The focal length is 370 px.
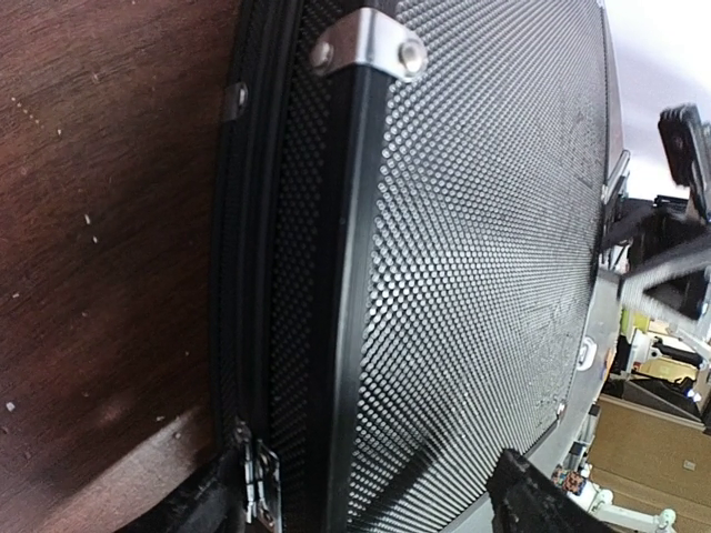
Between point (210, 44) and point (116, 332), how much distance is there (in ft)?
0.290

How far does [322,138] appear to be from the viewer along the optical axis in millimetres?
61

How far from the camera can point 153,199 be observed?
9.1 centimetres

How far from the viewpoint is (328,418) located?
0.067 metres

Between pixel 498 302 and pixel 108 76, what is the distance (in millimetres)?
129

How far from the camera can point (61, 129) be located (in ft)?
0.225

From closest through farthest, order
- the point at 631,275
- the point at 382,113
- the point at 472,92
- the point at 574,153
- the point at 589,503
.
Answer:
1. the point at 382,113
2. the point at 472,92
3. the point at 574,153
4. the point at 631,275
5. the point at 589,503

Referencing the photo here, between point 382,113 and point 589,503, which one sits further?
point 589,503

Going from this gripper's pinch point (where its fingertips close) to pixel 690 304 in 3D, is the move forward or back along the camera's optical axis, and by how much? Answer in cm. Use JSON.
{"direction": "forward", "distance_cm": 7.4}

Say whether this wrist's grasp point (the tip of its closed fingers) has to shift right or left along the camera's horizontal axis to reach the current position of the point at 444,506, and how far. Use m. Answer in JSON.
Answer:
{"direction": "right", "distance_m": 0.028}

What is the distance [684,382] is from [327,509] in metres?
3.599

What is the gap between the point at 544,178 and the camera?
11.8 centimetres

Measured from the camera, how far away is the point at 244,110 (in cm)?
7.9

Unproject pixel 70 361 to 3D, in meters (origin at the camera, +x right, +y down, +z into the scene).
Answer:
(-0.082, 0.023, 0.080)

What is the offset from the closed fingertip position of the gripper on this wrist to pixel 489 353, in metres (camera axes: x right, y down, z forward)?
(0.037, -0.030, 0.017)

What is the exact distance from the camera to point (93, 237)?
81mm

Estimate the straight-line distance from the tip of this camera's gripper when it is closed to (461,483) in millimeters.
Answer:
50

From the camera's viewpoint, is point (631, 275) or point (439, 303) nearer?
point (439, 303)

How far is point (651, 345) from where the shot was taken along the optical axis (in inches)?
41.57

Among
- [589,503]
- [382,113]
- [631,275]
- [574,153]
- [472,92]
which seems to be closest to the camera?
[382,113]

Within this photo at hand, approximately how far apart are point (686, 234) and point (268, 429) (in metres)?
0.267

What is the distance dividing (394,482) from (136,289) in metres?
0.088

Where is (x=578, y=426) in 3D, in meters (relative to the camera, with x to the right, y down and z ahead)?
(0.432, 0.301, 0.632)

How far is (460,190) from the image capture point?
0.272 feet

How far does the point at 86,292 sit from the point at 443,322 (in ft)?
0.310

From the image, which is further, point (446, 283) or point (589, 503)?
point (589, 503)

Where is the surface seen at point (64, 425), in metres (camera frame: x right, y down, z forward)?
(-0.088, 0.043, 0.080)
